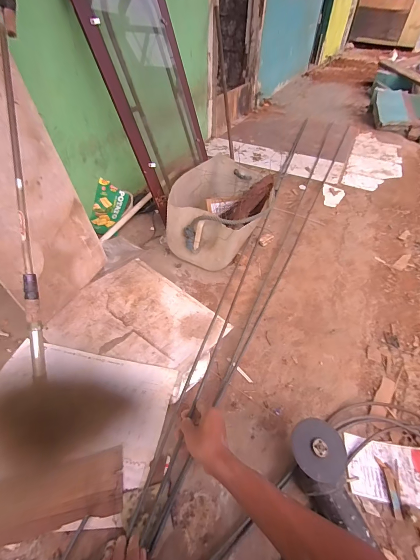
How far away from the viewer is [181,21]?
1.286 m

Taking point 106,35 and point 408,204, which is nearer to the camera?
point 106,35

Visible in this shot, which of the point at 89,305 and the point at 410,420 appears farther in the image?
the point at 89,305

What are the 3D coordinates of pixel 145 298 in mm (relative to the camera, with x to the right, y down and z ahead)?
(-198, 59, 869)

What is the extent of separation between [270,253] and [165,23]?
0.897 m

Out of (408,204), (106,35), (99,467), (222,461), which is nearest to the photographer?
(222,461)

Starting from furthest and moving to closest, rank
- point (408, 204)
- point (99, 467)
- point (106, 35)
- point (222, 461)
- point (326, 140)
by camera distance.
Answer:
1. point (326, 140)
2. point (408, 204)
3. point (106, 35)
4. point (99, 467)
5. point (222, 461)

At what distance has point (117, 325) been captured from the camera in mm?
784

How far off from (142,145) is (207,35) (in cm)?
98.8

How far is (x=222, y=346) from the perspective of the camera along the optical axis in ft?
2.427

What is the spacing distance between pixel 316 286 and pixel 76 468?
2.632ft

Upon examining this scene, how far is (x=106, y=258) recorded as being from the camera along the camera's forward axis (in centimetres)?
97.3

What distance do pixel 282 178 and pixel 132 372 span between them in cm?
120.2

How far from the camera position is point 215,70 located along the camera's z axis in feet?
5.265

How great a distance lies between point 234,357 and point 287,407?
16.9cm

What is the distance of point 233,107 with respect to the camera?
203.2cm

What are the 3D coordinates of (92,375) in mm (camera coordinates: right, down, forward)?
(-284, 232, 684)

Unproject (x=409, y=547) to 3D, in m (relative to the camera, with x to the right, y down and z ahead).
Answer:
(0.354, 0.477, 0.489)

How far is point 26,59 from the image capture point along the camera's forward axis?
0.735 metres

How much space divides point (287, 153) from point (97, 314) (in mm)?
1401

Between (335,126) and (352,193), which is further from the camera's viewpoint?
(335,126)

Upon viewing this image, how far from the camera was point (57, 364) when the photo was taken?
27.59 inches

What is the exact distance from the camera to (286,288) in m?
0.919
